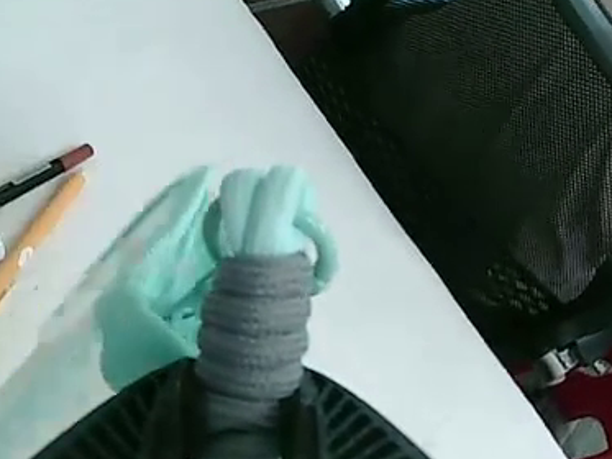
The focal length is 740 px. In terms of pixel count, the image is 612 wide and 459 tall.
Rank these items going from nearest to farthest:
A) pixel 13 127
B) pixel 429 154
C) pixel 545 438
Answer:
pixel 13 127
pixel 545 438
pixel 429 154

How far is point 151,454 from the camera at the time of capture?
0.11 m

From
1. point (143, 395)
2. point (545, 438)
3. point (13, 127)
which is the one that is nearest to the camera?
point (143, 395)

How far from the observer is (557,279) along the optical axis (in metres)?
0.82

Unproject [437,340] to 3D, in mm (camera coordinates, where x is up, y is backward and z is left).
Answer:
(-84, -564, -99)

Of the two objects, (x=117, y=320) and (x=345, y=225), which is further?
(x=345, y=225)

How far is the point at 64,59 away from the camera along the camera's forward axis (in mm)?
492

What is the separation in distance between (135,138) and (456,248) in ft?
1.54

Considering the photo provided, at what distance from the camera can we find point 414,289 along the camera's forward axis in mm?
577

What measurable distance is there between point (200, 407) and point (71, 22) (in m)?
0.44

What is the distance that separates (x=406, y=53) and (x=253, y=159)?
13.41 inches

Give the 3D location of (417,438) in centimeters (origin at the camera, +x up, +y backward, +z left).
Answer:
(-14.4, -50.9, -7.7)

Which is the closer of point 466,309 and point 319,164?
point 319,164

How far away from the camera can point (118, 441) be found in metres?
0.11

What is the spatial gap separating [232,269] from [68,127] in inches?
14.71

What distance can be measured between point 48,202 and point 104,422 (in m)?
0.34

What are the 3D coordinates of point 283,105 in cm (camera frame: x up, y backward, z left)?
(9.8, -59.3, 1.8)

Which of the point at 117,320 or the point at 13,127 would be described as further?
the point at 13,127

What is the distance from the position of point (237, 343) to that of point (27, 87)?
15.38 inches

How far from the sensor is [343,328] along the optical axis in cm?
51.8

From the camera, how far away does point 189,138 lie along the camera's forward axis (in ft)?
1.71

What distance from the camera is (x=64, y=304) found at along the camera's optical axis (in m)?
0.41

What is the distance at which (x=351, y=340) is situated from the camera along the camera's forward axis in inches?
20.34
